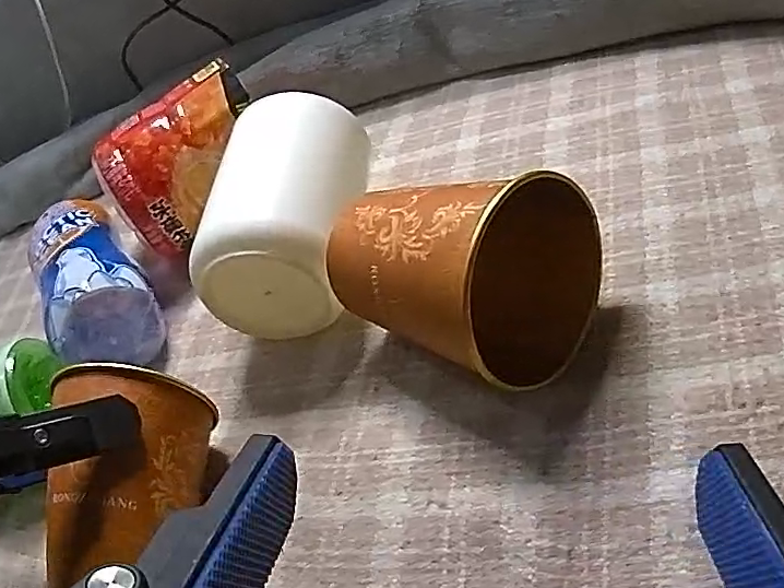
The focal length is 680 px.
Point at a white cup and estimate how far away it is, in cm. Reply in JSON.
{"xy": [295, 168], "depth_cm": 26.9}
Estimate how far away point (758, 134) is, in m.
0.28
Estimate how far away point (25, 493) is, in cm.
28.8
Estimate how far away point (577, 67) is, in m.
0.35
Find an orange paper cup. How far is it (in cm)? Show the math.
Position in the image: (500, 312)
Edge pixels: (343, 304), (601, 271)
Size in the image = √((601 - 343)² + (304 - 271)²) = 260 px
Physical size ≈ 9.5 cm
Depth = focal length · physical size / size in the image = 680 · 9.5 / 260 = 24.8 cm
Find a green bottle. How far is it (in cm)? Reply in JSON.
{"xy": [9, 380], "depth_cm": 26.0}
